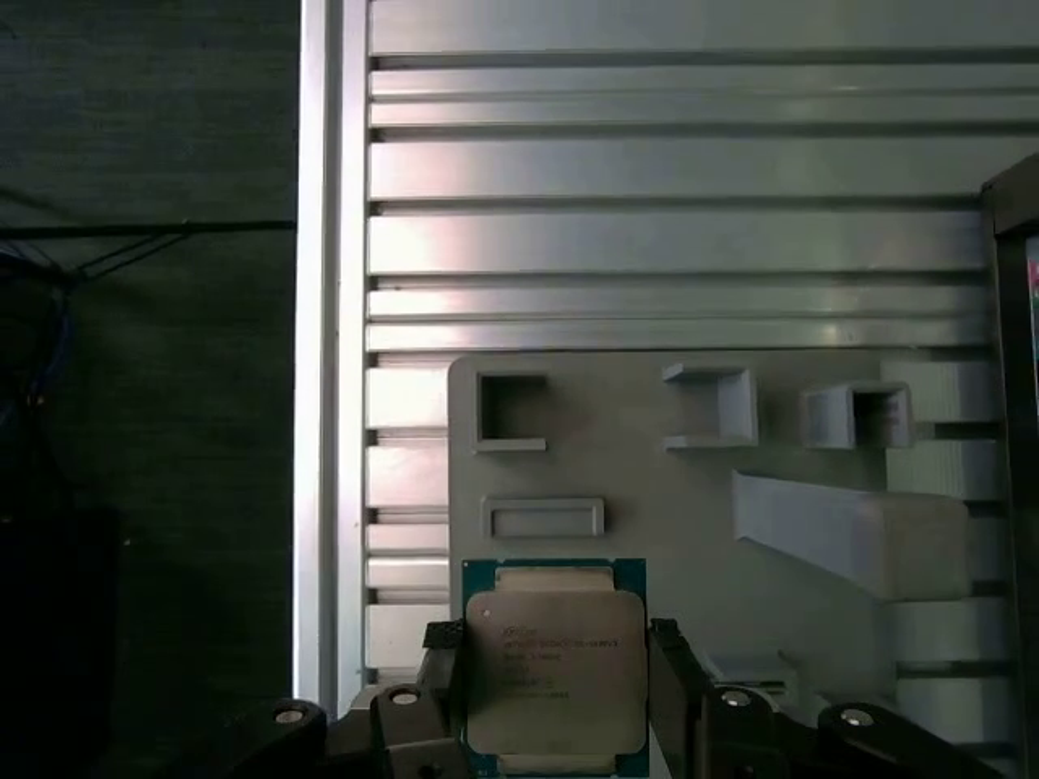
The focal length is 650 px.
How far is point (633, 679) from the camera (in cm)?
15.0
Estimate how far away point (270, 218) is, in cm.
120.9
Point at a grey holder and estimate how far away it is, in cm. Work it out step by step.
Pixel: (849, 414)
Opposite edges: (802, 416), (910, 413)
Size in pixels = √((910 − 802)² + (416 − 413)²) = 108 px
Real size ≈ 4.7 cm
Distance = focal length × real size ÷ size in pixels = 650 × 4.7 ÷ 108 = 28.3 cm
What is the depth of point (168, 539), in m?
1.154
